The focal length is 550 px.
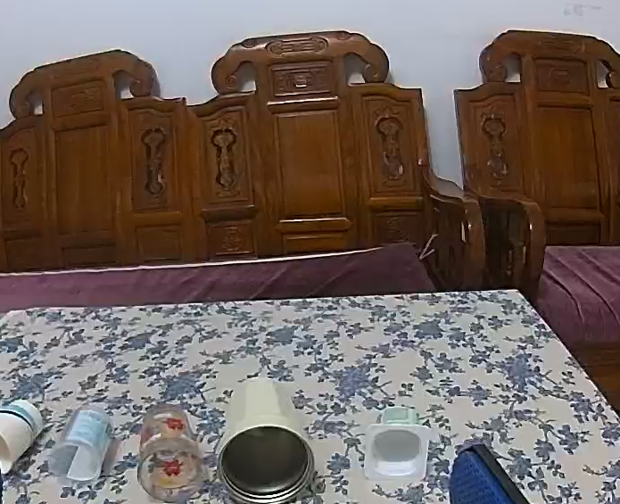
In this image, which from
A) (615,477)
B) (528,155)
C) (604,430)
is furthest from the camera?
(528,155)

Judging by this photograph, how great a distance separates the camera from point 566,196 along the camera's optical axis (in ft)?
5.170

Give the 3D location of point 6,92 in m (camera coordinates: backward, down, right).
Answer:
(-1.646, -0.582, -1.029)

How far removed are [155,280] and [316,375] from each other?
0.844 m

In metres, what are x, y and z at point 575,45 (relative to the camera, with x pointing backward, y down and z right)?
(-1.521, -0.660, 0.863)

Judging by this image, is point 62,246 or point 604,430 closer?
point 604,430

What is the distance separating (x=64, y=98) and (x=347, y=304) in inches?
48.75

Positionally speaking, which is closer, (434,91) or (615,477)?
(615,477)

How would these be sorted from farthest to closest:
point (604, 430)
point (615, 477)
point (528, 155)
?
point (528, 155) > point (604, 430) > point (615, 477)

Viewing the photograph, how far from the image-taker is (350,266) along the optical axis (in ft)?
4.838

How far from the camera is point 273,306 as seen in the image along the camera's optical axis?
0.960 metres

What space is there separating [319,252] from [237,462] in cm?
113.5

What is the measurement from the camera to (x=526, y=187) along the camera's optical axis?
1586 mm

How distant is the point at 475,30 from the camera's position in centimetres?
155.8

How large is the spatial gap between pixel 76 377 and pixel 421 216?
112.5 centimetres

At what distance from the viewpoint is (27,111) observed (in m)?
1.639

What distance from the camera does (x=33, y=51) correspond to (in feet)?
5.281

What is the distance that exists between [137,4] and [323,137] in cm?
73.3

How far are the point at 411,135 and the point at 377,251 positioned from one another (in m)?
0.361

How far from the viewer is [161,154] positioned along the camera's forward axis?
1.630 metres

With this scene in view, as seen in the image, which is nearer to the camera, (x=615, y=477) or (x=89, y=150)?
(x=615, y=477)

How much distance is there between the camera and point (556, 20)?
1.531 metres

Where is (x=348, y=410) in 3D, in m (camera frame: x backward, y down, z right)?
(-0.645, 0.190, 0.049)
